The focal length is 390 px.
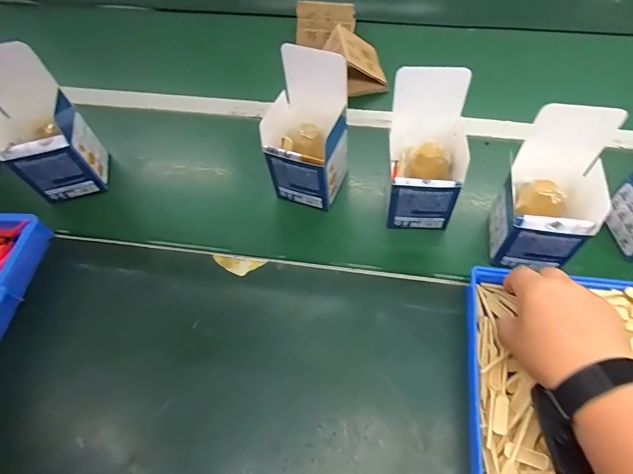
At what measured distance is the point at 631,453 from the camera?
0.242 metres

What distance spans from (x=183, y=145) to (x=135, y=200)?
0.447ft

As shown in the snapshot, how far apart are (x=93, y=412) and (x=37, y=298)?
15.3 cm

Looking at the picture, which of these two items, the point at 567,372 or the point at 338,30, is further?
the point at 338,30

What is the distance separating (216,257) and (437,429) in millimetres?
324

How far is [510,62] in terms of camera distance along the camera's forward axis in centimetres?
74.1

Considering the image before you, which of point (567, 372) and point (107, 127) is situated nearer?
point (567, 372)

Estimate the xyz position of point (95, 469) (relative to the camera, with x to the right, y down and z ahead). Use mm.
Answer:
(-218, 231, 402)

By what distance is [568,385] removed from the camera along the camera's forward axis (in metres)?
0.273

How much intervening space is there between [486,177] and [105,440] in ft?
1.978

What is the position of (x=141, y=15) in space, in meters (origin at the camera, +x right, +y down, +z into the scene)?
(-0.356, -0.454, 0.821)

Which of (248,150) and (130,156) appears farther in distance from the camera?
(248,150)

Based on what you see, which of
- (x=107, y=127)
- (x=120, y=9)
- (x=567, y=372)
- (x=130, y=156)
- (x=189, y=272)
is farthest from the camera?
(x=120, y=9)

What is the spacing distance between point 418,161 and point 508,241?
143 mm

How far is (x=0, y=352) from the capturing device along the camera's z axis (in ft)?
1.479

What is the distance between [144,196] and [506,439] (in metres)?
0.696

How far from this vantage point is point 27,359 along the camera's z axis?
0.449 m

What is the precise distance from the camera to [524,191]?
1.414ft

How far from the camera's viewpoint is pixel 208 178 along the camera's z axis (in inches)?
32.22

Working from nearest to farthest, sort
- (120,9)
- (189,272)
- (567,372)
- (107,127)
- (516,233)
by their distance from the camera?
(567,372)
(516,233)
(189,272)
(107,127)
(120,9)

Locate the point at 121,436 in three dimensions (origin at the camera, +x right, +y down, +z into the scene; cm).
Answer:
(-20.1, 20.8, 41.8)

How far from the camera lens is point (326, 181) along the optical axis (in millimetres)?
493

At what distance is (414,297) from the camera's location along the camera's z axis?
454 mm
